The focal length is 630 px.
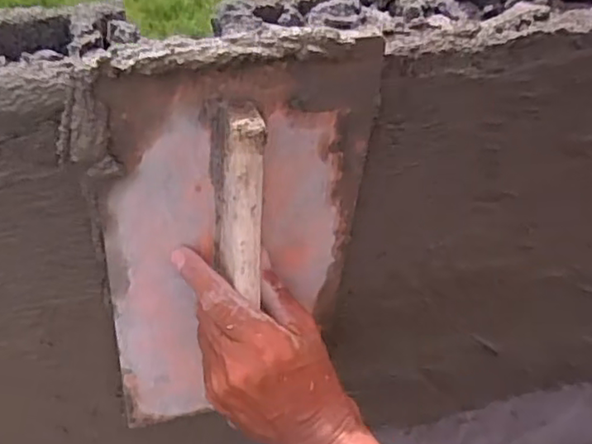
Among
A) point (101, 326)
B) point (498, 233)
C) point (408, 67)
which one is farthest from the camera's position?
point (498, 233)

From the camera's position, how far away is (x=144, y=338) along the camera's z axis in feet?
1.47

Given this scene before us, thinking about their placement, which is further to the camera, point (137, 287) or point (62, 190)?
point (137, 287)

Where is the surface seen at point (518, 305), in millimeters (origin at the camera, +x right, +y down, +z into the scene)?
(195, 74, 585)

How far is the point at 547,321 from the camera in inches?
24.21

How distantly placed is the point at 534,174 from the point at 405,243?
0.337 feet

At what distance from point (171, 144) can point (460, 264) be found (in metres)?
0.27

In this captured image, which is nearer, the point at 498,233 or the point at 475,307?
the point at 498,233

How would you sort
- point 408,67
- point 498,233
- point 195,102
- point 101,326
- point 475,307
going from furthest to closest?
point 475,307, point 498,233, point 101,326, point 408,67, point 195,102

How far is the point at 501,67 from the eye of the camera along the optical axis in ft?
1.32

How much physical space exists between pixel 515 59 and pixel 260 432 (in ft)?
0.93

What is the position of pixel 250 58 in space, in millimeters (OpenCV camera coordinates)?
(-24, -85, 327)

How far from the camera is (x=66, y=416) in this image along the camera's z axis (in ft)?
1.66

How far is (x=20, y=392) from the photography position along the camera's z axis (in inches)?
18.74

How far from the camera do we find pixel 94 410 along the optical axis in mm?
510

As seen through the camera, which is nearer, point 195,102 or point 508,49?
point 195,102

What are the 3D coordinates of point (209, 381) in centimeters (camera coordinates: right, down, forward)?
(-5.6, 10.3, 40.2)

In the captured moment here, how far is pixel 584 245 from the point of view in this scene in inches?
21.84

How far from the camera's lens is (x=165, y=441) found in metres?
0.57

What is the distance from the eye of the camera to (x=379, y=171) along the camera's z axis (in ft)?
1.42

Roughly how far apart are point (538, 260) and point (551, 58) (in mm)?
201

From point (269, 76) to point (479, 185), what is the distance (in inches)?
7.84

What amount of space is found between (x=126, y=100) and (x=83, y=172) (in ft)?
0.16
